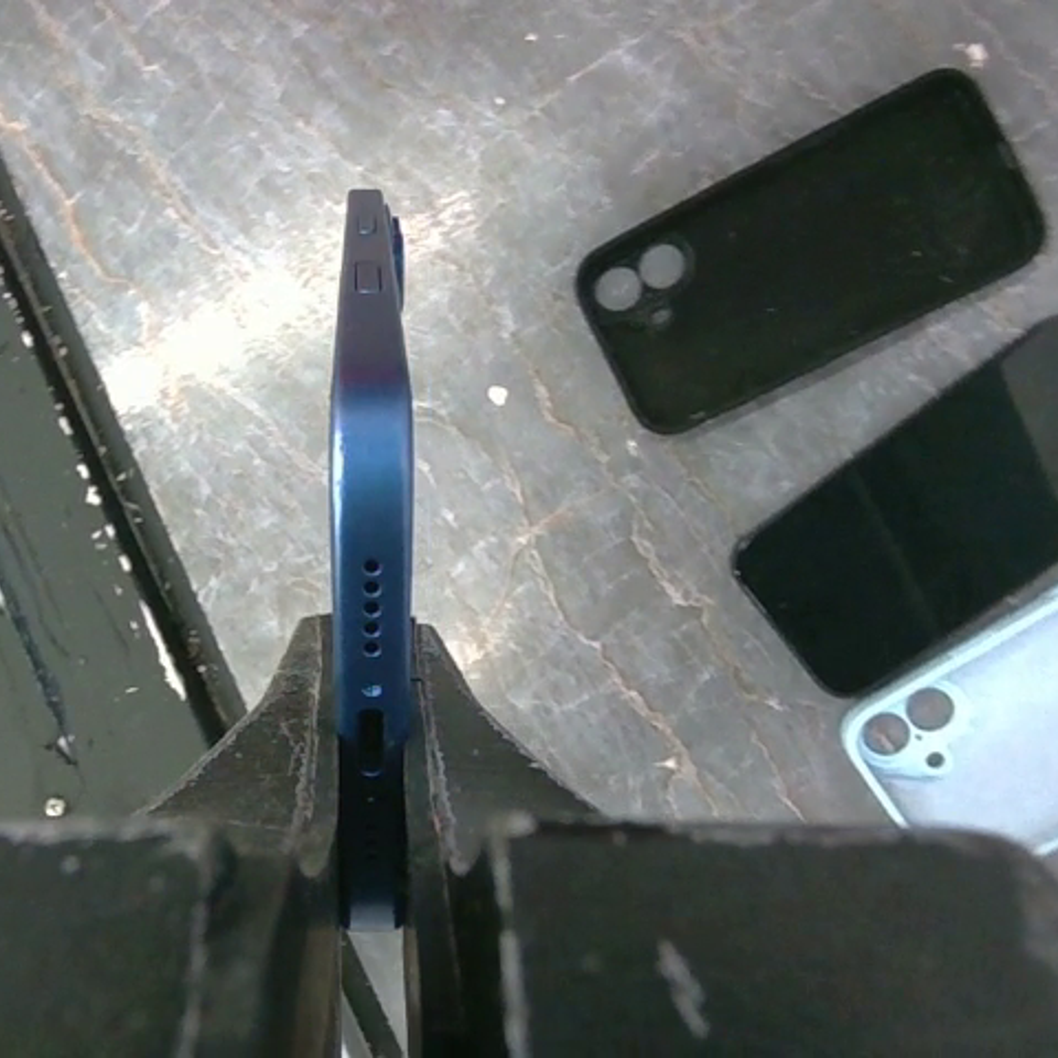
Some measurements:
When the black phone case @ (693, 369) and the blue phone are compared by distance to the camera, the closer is the blue phone.
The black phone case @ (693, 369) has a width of 7.6cm.
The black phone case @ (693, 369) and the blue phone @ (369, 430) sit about 29.6cm from each other.
